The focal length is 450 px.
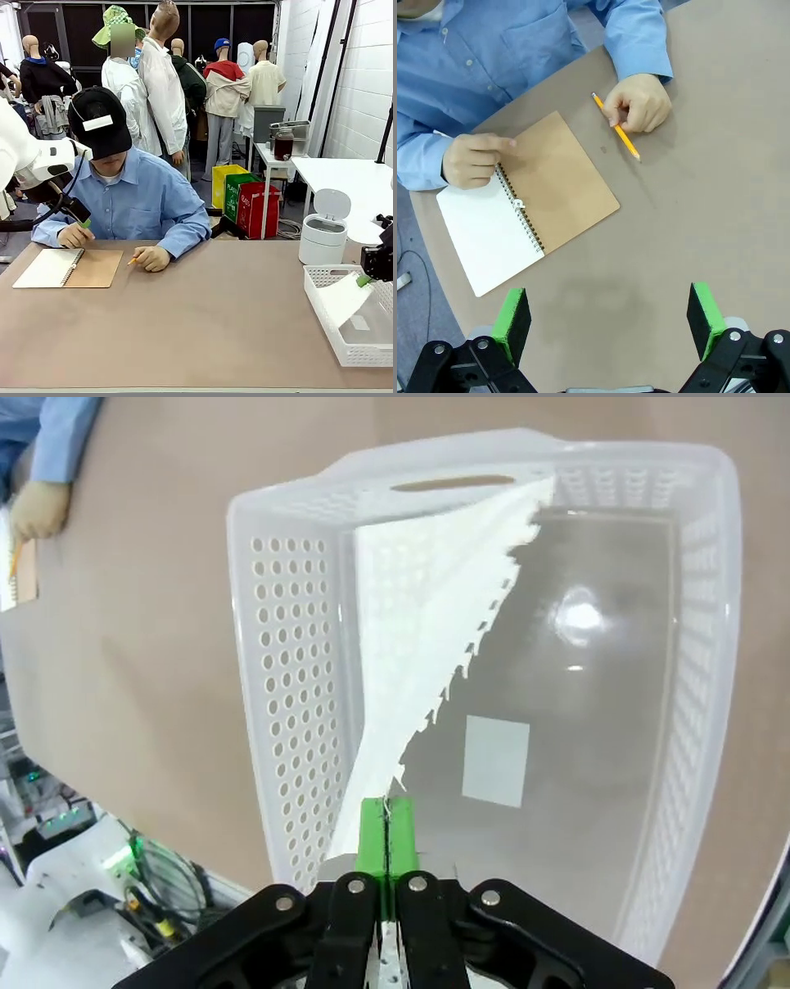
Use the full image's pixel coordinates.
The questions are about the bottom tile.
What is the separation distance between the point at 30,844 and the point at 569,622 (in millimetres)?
3383

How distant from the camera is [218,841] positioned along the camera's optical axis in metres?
0.397

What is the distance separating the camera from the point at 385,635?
0.255 m

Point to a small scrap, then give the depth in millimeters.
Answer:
[497,760], 243 millimeters

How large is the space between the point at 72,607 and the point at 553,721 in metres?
0.547

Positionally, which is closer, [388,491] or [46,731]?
[388,491]

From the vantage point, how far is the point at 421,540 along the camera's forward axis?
0.230 meters

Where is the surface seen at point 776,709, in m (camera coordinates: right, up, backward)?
(0.189, -0.002, -0.164)

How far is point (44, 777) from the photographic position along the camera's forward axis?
2334 mm

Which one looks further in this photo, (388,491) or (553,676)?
(553,676)

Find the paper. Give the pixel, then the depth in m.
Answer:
(427, 633), 0.242 m

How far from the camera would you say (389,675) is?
0.853 ft

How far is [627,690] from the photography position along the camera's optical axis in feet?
0.658

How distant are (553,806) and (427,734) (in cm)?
8.3

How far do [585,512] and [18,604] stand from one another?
83.7 centimetres

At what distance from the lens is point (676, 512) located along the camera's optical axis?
0.162 metres

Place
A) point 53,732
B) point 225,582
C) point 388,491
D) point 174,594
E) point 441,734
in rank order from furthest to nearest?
point 53,732 → point 174,594 → point 225,582 → point 441,734 → point 388,491

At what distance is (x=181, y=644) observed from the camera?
350 mm

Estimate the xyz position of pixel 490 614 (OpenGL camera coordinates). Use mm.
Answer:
(49, 46, -224)
